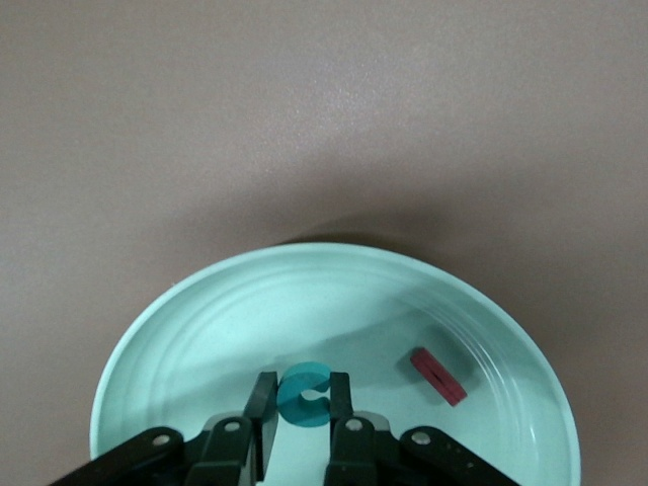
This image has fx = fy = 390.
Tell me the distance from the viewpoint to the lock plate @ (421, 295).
The camera can't see the lock plate from here.
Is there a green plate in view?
Yes
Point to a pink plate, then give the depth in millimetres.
I can't find the pink plate in this picture.
